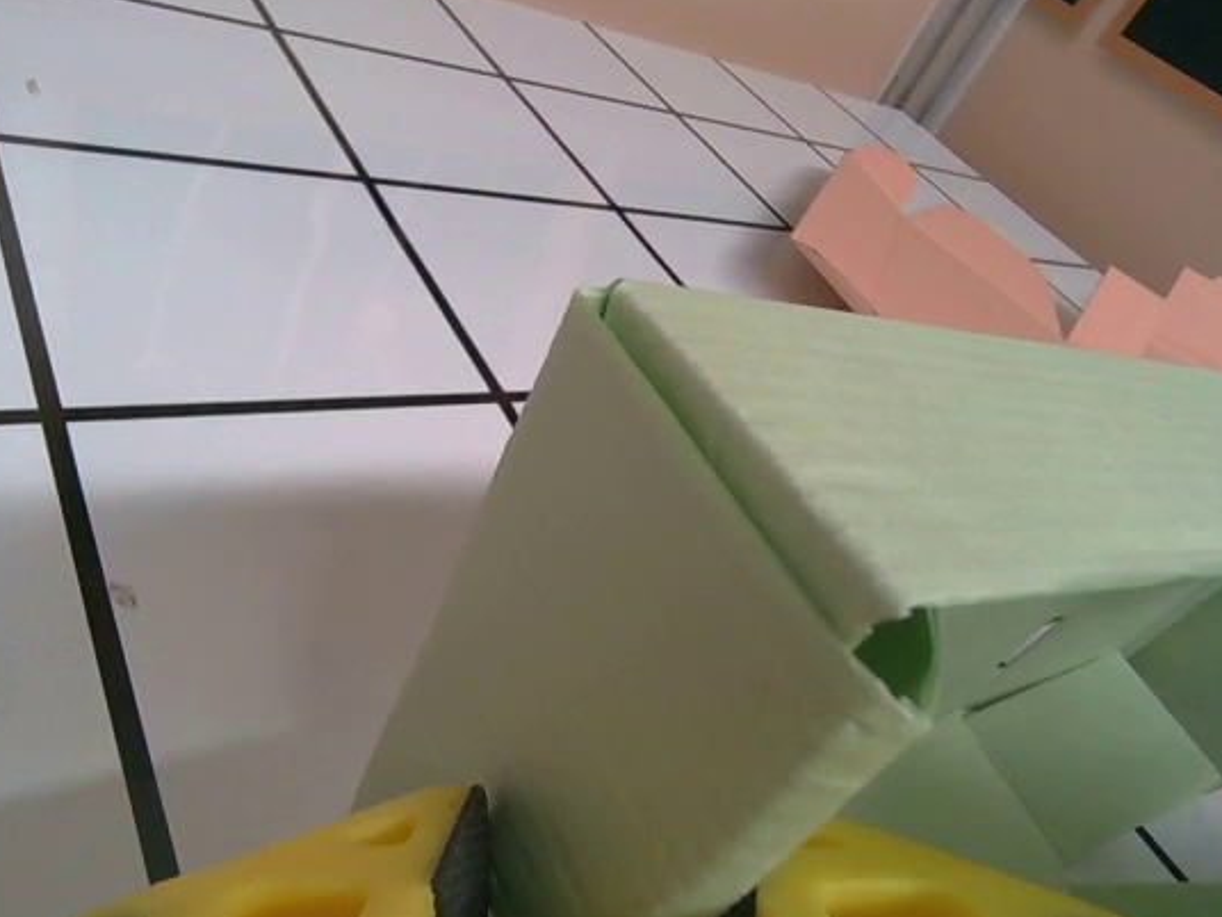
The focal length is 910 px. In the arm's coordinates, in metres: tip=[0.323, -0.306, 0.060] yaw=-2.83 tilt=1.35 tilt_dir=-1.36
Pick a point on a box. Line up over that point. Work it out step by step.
Box: pixel (819, 471)
Going straight down, the gripper lands at: (597, 828)
Gap right in the picture ≈ -0.007 m, ignoring height (the point only appears right of the landing spot because of the viewpoint)
Gap up in the picture ≈ -0.001 m
Picture right, in the arm's axes = (cos(yaw), sin(yaw)) = (cos(-2.83), sin(-2.83)) = (-0.952, -0.307)
Picture up, in the arm's axes = (-sin(yaw), cos(yaw)) = (0.307, -0.952)
Move = gap right × picture right + gap up × picture up = -0.007 × (-0.952, -0.307) + (-0.001) × (0.307, -0.952) = (0.006, 0.003) m
Target = tip + move = (0.323, -0.306) + (0.006, 0.003) = (0.329, -0.303) m
Distance to move = √(0.006² + 0.003²) = 0.007 m
Lined up before the move (within 0.02 m)? 0.007 < 0.02, so yes
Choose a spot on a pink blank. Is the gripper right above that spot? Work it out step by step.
Pink blank: pixel (931, 256)
Going straight down, the gripper lands at: (597, 828)
Gap right in the picture ≈ 0.186 m
Gap up in the picture ≈ 0.345 m
Picture right, in the arm's axes = (cos(yaw), sin(yaw)) = (cos(-2.83), sin(-2.83)) = (-0.952, -0.307)
Picture up, in the arm's axes = (-sin(yaw), cos(yaw)) = (0.307, -0.952)
Move = gap right × picture right + gap up × picture up = 0.186 × (-0.952, -0.307) + 0.345 × (0.307, -0.952) = (-0.071, -0.386) m
Target = tip + move = (0.323, -0.306) + (-0.071, -0.386) = (0.252, -0.692) m
Distance to move = √((-0.071)² + (-0.386)²) = 0.392 m
Lined up (within 0.02 m)? 0.392 ≥ 0.02, so no
